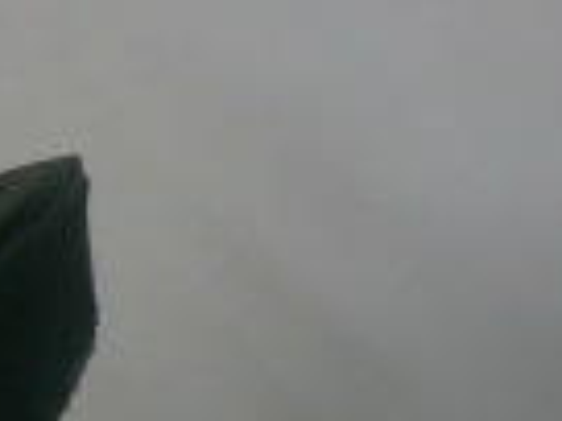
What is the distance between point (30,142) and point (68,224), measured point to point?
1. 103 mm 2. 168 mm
2
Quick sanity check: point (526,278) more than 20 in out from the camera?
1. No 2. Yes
1
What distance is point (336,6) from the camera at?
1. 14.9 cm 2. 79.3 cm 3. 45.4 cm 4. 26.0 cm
4
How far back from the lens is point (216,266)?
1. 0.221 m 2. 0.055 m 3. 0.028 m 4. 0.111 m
1
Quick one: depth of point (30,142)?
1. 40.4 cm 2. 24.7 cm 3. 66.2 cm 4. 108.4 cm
2
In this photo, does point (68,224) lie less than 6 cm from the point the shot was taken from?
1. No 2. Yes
1
